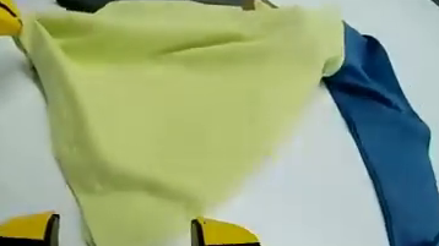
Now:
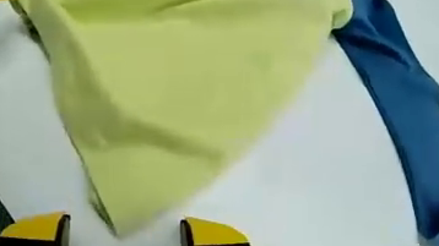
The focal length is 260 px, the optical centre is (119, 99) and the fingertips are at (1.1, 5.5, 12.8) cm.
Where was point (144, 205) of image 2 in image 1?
[133, 245]
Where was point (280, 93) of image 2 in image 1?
[265, 144]
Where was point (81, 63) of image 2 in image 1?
[76, 107]
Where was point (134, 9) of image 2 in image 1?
[131, 53]
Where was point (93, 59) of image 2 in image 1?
[88, 105]
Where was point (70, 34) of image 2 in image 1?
[67, 78]
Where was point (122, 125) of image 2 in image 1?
[113, 171]
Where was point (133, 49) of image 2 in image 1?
[128, 96]
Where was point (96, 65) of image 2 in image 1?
[90, 111]
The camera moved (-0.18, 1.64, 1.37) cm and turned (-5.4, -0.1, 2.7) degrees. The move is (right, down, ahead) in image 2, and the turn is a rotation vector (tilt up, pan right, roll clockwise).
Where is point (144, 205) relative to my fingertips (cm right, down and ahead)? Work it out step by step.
Match in image 1: (133, 245)
Lens distortion: too large to triangulate
Estimated depth ≈ 13.4 cm
Right of the camera ≈ 1.4 cm
Down from the camera ≈ 5.9 cm
Offset = (right, down, depth) - fingertips = (1.4, 5.9, 13.4) - (1.1, 5.5, 12.8) = (0.3, 0.4, 0.6) cm
Between the fingers? maybe
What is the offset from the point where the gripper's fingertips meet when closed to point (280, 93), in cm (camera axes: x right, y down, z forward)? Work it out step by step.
Match in image 1: (265, 144)
Lens distortion: too large to triangulate
Estimated depth ≈ 15.7 cm
Right of the camera ≈ 11.3 cm
Down from the camera ≈ -0.4 cm
Offset = (right, down, depth) - fingertips = (11.3, -0.4, 15.7) - (1.1, 5.5, 12.8) = (10.2, -5.9, 2.9) cm
Between the fingers? no
